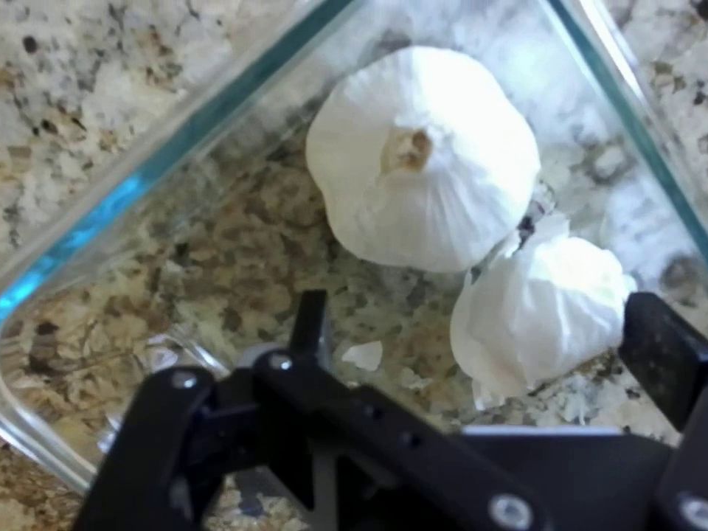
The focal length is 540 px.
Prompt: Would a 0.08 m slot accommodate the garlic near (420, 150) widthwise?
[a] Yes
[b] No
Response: a

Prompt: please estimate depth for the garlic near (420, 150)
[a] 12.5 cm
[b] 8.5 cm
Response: a

